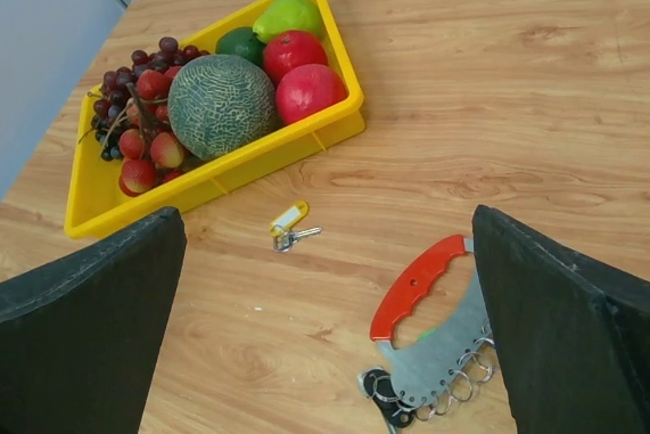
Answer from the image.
**Question:** When the gripper slides sideways to push the curved red fob near (416, 286), which side of the gripper trails, right or left, from the camera's view?
A. right B. left
**Answer:** B

**Question:** Scanning upward from the bottom edge of the image, which of the keys near (378, 384) or the curved red fob near (416, 286) do you hit last?
A. the curved red fob B. the keys
**Answer:** A

